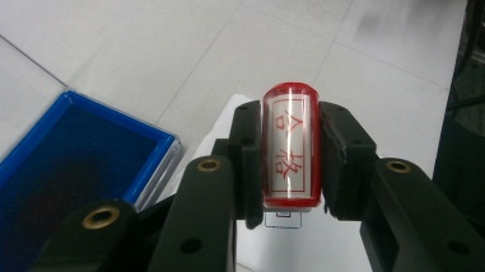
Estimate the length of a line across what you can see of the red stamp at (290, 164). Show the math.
Real span: about 4.8 cm
Edges: (290, 83), (290, 210)
Apparent span = 210 - 83 = 127 px
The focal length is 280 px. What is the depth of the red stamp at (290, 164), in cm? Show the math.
Depth = focal length * real span / apparent span = 280 * 4.8 / 127 = 10.6 cm
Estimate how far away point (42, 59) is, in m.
0.211
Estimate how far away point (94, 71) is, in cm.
21.1
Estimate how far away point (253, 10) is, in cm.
25.1
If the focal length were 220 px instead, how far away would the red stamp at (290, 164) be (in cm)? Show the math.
Depth = focal length * real span / apparent span = 220 * 4.8 / 127 = 8.3 cm
